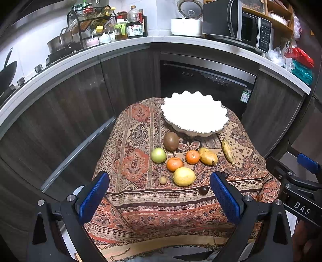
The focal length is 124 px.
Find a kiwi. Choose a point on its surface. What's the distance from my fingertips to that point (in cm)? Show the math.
Where the fingertips would meet: at (159, 168), depth ≈ 13.1 cm
Kiwi: at (171, 141), depth ≈ 40.3 cm
Ahead = object depth - fingertip depth = 40.3 - 13.1 = 27.2 cm
Right of the fingertips ≈ 3.9 cm
Down from the fingertips ≈ -2.0 cm
Straight-line distance = √(ahead² + right² + down²) = √(27.2² + 3.9² + (-2.0)²) = 27.6 cm
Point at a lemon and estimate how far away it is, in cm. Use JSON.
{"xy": [184, 176], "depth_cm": 31.4}
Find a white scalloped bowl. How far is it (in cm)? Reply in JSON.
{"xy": [194, 115], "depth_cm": 54.9}
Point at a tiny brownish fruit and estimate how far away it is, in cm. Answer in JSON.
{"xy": [162, 180], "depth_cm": 33.8}
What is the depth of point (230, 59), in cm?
46.6
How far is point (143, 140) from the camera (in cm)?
46.7
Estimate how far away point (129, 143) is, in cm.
45.8
